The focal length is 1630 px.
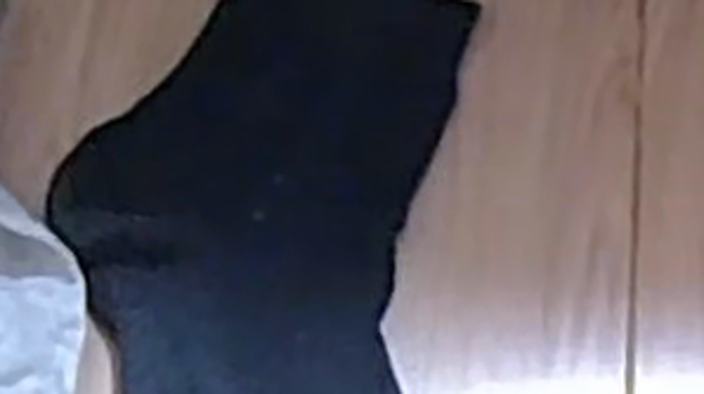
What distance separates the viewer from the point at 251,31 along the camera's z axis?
54.5 centimetres

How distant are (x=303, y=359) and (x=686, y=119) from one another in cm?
15.7

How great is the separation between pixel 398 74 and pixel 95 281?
12.6 centimetres

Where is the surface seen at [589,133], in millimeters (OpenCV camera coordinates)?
(78, -21, 549)

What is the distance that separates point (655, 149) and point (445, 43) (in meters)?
0.08

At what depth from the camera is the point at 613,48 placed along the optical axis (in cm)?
56.1

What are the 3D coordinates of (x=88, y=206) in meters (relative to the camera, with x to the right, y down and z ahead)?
(-0.083, 0.003, 0.508)

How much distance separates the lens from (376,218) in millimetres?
523

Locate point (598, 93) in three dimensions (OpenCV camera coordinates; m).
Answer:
(0.082, -0.035, 0.554)

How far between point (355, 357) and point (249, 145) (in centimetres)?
8.1

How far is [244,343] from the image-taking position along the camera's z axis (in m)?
0.49

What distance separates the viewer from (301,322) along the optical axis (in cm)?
50.0

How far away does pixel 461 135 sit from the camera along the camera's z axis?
21.34 inches

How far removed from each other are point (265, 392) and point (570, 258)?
0.11 m

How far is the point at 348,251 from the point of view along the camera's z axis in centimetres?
51.5

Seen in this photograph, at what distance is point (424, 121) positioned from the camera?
541 mm

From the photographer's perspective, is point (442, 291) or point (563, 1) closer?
point (442, 291)

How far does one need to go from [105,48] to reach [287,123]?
0.241 feet

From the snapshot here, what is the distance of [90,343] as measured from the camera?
48.5cm
